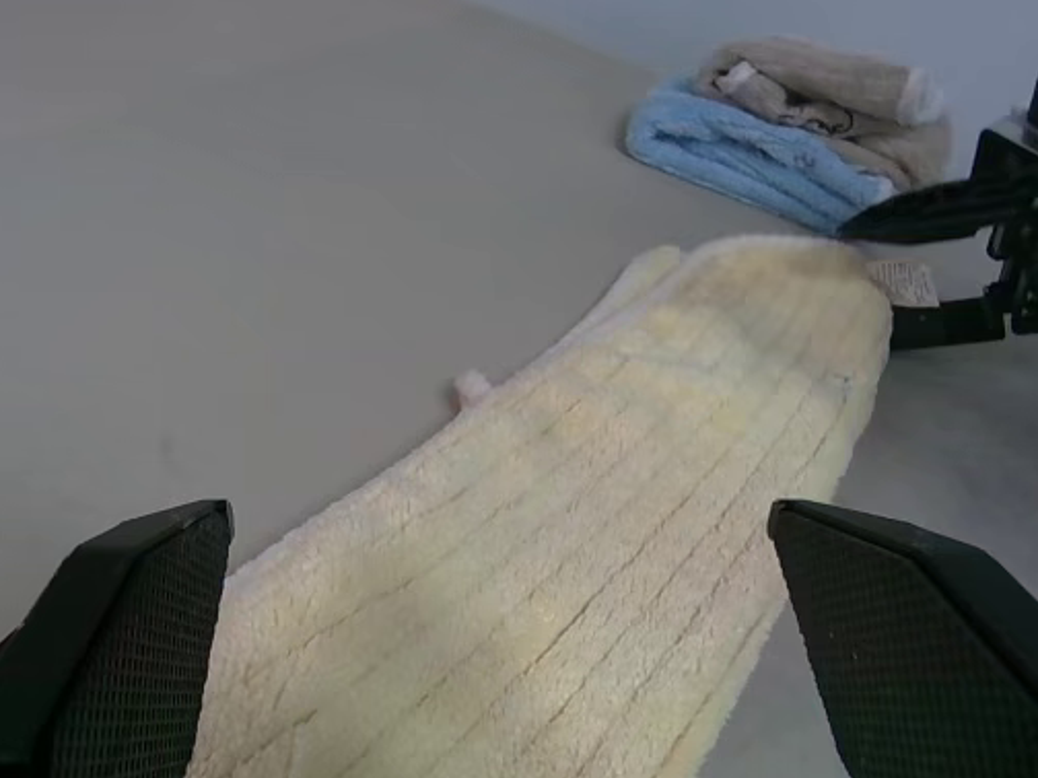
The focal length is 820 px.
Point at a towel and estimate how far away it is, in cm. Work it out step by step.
Pixel: (783, 171)
Endpoints: (743, 198), (774, 126)
Apparent span = √((774 − 743)² + (198 − 126)²) = 78 px
Actual span ≈ 4.5 cm
Depth = focal length × actual span / apparent span = 820 × 4.5 / 78 = 47.3 cm
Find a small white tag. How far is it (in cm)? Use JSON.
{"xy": [907, 280], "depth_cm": 39.4}
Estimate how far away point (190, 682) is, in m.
0.09
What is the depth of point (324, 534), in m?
0.22
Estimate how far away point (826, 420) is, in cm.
32.5
